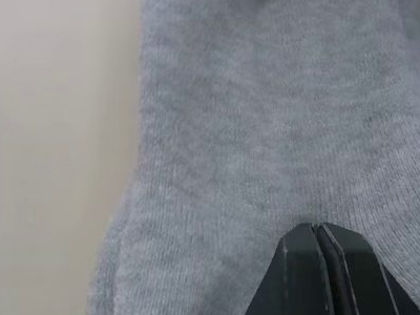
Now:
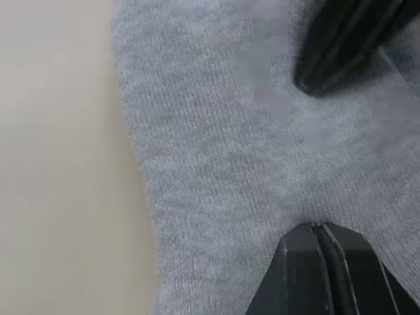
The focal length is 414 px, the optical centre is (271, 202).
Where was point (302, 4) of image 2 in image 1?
out of view
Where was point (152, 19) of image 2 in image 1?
out of view
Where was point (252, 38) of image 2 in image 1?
out of view
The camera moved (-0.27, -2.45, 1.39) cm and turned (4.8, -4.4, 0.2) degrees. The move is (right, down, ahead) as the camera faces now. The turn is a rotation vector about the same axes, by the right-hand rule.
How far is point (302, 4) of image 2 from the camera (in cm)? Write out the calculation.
Match in image 1: out of view, so can't triangulate
Estimated depth: about 11.2 cm
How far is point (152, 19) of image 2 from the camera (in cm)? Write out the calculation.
Match in image 1: out of view, so can't triangulate
Estimated depth: about 11.2 cm
